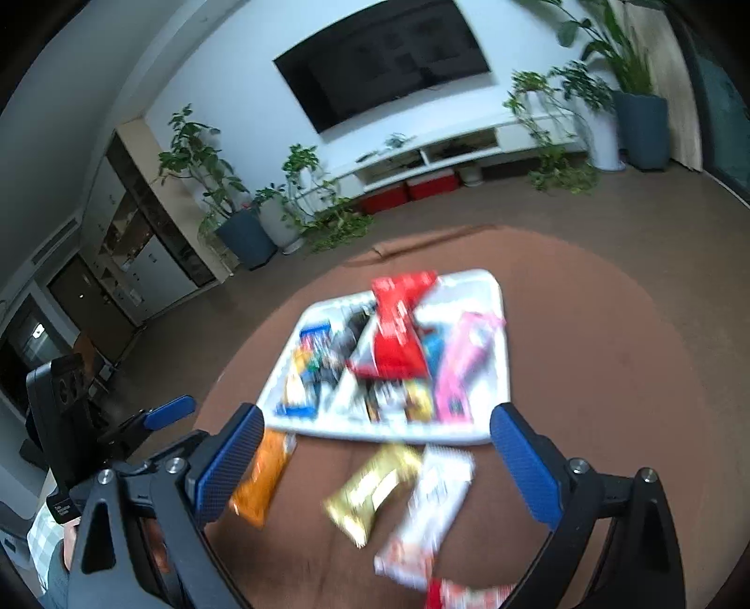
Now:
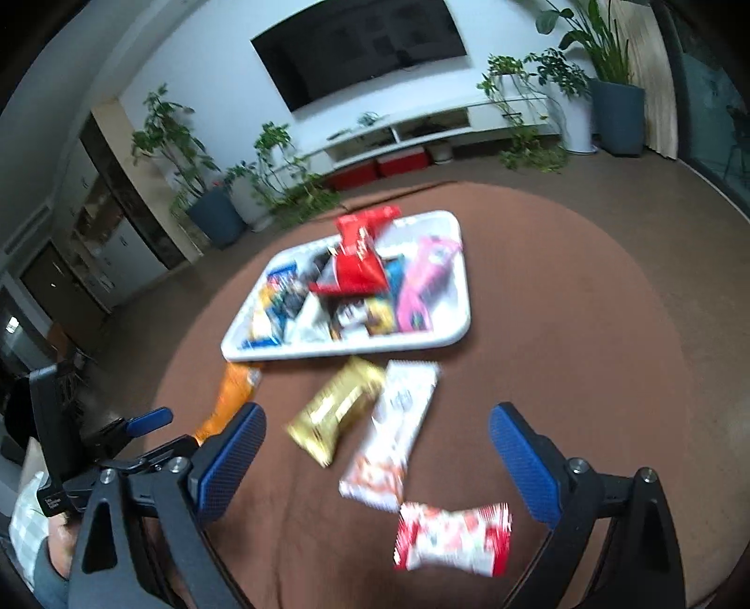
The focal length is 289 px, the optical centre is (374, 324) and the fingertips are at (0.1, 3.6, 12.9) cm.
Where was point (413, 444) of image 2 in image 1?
[445, 533]
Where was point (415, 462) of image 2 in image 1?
[445, 547]
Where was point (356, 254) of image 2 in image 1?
[395, 334]
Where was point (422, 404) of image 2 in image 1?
[456, 499]
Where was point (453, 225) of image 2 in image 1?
[494, 292]
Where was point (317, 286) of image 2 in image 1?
[353, 365]
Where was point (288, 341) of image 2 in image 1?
[323, 412]
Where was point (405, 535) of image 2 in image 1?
out of view
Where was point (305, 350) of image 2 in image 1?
[342, 431]
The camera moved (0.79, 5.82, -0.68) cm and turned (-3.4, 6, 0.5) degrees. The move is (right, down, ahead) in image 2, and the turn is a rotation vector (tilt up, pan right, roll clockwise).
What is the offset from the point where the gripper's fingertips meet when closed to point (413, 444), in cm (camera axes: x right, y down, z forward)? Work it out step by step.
Match in image 1: (445, 533)
Lens distortion: too large to triangulate
Depth by eye ≈ 19.0 cm
Right of the camera ≈ 2.7 cm
Down from the camera ≈ 8.4 cm
From the fingertips = (right, down, depth) - fingertips = (2.7, 8.4, 19.0) - (0.1, 3.6, 12.9) = (2.6, 4.8, 6.1) cm
Would closing now pinch that exact spot? no
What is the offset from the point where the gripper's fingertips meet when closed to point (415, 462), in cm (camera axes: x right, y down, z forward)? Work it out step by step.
Match in image 1: (445, 547)
Lens distortion: too large to triangulate
Depth by eye ≈ 18.1 cm
Right of the camera ≈ 2.8 cm
Down from the camera ≈ 9.5 cm
From the fingertips = (right, down, depth) - fingertips = (2.8, 9.5, 18.1) - (0.1, 3.6, 12.9) = (2.7, 5.9, 5.2) cm
Would closing now pinch that exact spot? no
